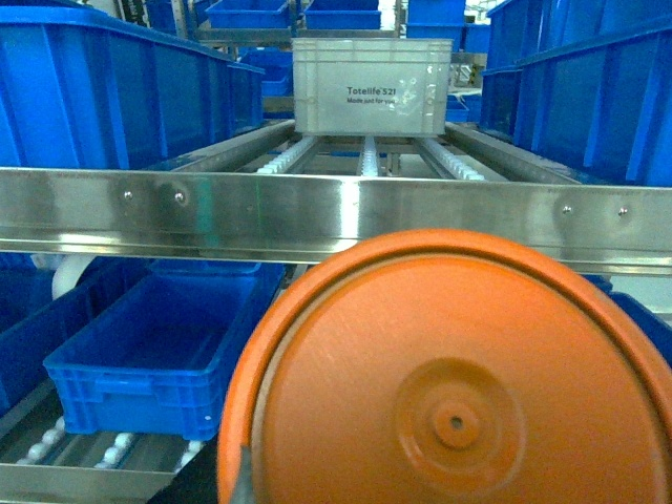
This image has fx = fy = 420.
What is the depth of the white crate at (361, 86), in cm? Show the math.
Actual span: about 37.0 cm
Edges: (294, 86), (447, 88)
Span in pixels = sqrt((447 - 294)^2 + (88 - 86)^2) = 153 px
Depth = focal length * actual span / span in pixels = 420 * 37.0 / 153 = 101.6 cm
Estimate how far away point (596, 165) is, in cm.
53.9
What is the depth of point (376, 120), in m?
1.059
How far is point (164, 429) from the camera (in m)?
0.819
